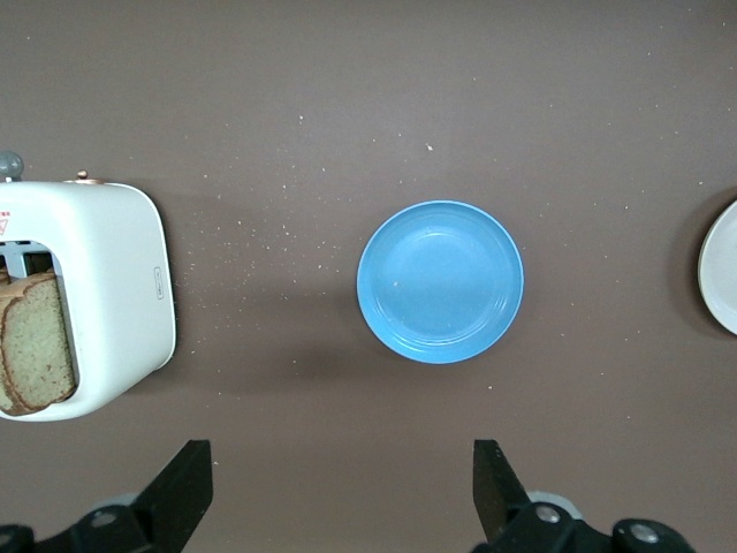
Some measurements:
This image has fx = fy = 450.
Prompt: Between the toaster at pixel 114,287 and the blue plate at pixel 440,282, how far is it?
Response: 35.4 cm

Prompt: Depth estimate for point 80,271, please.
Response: 39.2 cm

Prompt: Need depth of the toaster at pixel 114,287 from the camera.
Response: 42.7 cm

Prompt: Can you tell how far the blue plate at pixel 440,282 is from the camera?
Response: 55.0 cm

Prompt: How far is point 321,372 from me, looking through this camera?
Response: 57.7 cm

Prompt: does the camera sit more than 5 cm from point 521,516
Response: yes

